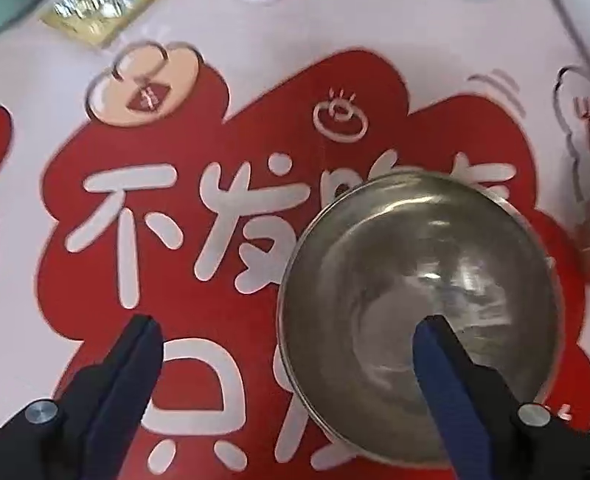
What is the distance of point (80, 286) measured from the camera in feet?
0.735

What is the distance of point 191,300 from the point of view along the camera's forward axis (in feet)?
0.746

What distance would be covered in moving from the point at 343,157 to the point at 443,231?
0.092 m

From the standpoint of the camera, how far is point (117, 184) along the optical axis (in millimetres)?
243

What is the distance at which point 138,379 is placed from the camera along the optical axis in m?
0.097

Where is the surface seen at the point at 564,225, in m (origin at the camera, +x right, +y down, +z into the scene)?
(0.174, -0.007, 0.257)

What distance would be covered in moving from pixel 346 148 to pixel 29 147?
19.7 centimetres

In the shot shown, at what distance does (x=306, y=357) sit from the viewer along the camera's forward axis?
16.6 cm

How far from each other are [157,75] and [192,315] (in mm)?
153

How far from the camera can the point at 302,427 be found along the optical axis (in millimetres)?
213

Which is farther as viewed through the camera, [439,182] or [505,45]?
[505,45]

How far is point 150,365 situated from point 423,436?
4.55 inches

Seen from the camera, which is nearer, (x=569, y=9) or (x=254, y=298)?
(x=254, y=298)

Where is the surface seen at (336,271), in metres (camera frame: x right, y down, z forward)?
(0.017, 0.013, 0.180)

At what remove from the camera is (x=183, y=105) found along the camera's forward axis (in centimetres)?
26.1

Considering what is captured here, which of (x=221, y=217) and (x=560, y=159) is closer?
(x=221, y=217)

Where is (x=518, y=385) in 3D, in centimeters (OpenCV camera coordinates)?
(9.4, 6.3, 16.8)

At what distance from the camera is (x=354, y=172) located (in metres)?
0.256

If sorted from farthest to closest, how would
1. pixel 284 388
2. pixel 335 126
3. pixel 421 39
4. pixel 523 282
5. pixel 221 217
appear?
pixel 421 39 → pixel 335 126 → pixel 221 217 → pixel 284 388 → pixel 523 282

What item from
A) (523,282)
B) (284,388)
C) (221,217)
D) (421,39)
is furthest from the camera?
(421,39)

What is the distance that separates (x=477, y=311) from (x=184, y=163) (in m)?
0.173

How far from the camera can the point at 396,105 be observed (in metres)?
0.272

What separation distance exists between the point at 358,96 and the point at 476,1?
6.08 inches
